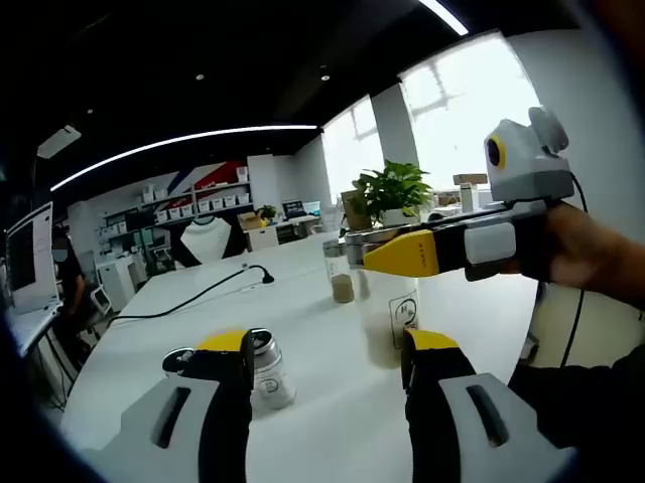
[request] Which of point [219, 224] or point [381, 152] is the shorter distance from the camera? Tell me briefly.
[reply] Closer: point [219, 224]
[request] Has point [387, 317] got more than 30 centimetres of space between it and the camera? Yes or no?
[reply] no
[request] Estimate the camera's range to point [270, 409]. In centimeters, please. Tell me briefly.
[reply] Close to 17 centimetres.
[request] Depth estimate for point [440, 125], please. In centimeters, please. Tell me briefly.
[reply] That's 200 centimetres.
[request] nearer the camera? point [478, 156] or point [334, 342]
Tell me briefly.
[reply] Point [334, 342] is in front.
